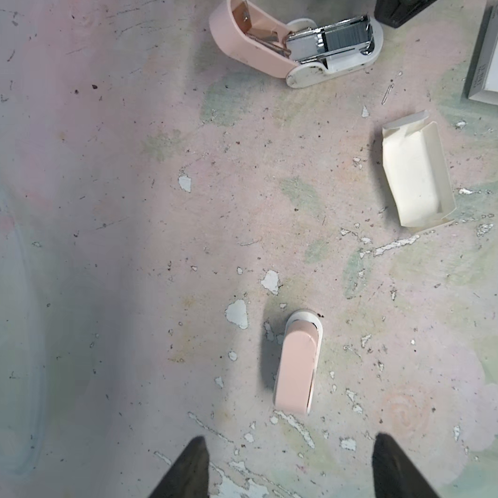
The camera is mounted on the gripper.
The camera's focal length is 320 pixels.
[request] Suppose the picture is rotated 270 degrees counterclockwise. Is the staples then in the bottom or top half?
(a) top
(b) bottom
[reply] b
[request] Which half of a mirrored copy of this photo contains the staples, left or right?
(a) right
(b) left
[reply] b
